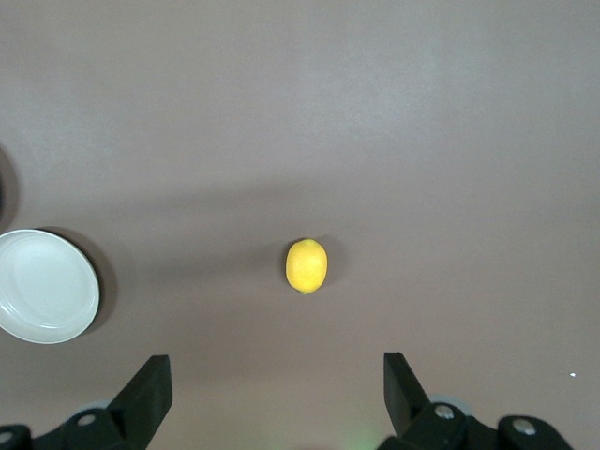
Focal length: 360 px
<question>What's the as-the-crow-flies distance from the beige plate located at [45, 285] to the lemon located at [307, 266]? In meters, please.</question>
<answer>About 0.45 m</answer>
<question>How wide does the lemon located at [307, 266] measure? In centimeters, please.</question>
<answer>About 7 cm</answer>
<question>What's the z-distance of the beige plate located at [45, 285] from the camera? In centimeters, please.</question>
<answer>About 61 cm</answer>
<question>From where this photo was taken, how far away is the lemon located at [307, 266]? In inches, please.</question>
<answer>About 21 in</answer>
